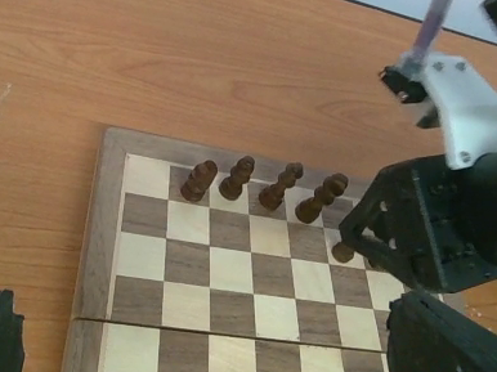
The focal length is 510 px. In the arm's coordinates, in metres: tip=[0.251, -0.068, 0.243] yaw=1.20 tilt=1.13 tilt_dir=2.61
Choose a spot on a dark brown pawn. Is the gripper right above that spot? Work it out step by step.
Dark brown pawn: pixel (271, 197)
Spot straight below the gripper: below the picture
Gap right in the picture ≈ 0.116 m
Gap up in the picture ≈ 0.165 m
Picture right, in the arm's axes = (cos(yaw), sin(yaw)) = (cos(1.20), sin(1.20)) = (0.362, 0.932)
Picture up, in the arm's axes = (-sin(yaw), cos(yaw)) = (-0.932, 0.362)
Move = gap right * picture right + gap up * picture up = 0.116 * (0.362, 0.932) + 0.165 * (-0.932, 0.362) = (-0.112, 0.168) m
New position = tip + move = (0.251, -0.068) + (-0.112, 0.168) = (0.139, 0.100) m
Distance to move = sqrt((-0.112)^2 + 0.168^2) = 0.202 m
Lined up (within 0.02 m)? 0.202 >= 0.02, so no
